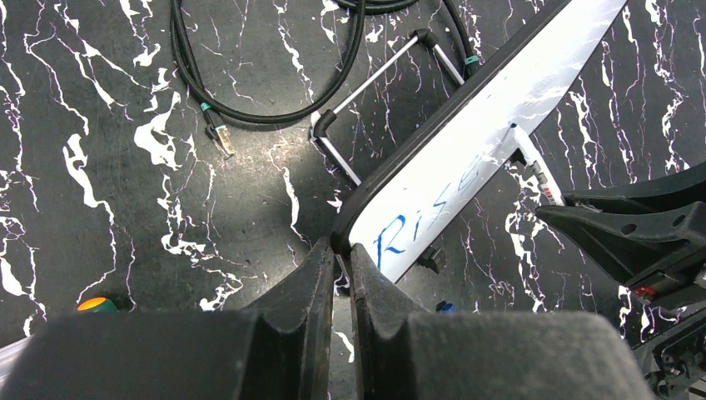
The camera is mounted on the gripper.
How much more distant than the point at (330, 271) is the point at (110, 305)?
The gap is 13.3 cm.

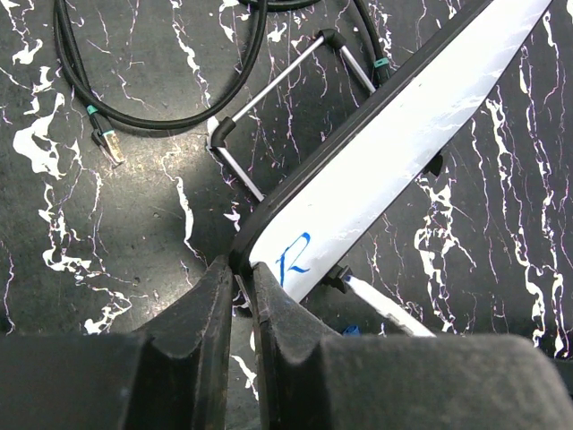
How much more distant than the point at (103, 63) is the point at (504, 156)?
The gap is 18.5 cm.

